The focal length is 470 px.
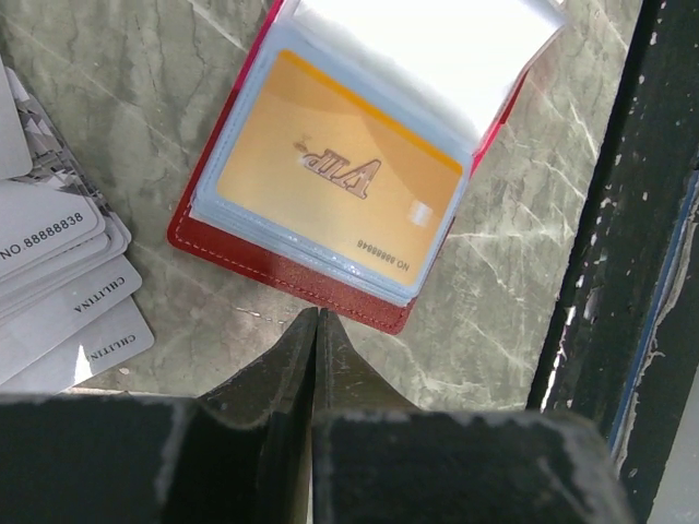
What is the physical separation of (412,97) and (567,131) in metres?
0.096

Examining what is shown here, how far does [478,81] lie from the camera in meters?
0.180

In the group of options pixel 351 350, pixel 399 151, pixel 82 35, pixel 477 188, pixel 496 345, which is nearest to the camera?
pixel 351 350

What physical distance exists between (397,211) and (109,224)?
0.328 feet

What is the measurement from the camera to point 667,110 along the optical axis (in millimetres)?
248

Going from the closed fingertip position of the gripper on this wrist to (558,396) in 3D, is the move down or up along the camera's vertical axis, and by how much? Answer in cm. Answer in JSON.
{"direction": "down", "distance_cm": 5.4}

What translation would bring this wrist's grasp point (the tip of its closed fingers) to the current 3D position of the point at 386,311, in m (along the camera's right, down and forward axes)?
(0.024, 0.002, 0.044)

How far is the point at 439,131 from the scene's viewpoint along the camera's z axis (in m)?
0.181

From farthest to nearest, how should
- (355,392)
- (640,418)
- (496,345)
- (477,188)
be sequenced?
(640,418) → (496,345) → (477,188) → (355,392)

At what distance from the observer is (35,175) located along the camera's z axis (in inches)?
5.36

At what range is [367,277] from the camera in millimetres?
181

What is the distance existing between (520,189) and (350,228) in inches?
3.73

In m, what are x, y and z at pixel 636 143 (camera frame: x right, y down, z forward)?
(0.147, -0.061, 0.244)

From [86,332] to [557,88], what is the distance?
22.1cm

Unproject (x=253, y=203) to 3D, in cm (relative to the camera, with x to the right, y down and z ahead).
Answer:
(-3.2, -2.0, 15.7)

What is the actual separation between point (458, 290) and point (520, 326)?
4.4 centimetres

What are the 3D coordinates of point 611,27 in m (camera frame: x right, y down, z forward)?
(0.124, -0.112, 0.226)

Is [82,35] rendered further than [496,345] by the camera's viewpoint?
No

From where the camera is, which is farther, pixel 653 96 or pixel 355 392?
pixel 653 96

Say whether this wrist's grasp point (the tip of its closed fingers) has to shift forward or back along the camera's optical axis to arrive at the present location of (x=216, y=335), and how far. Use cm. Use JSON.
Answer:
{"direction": "forward", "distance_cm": 2.7}

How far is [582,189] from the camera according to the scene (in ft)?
0.775

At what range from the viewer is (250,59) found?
0.162 metres

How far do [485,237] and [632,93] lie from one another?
0.112 metres

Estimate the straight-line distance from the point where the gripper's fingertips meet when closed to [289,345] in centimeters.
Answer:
4.2

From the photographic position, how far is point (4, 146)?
13.1 cm

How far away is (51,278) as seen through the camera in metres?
0.145

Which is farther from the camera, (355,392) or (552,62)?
(552,62)
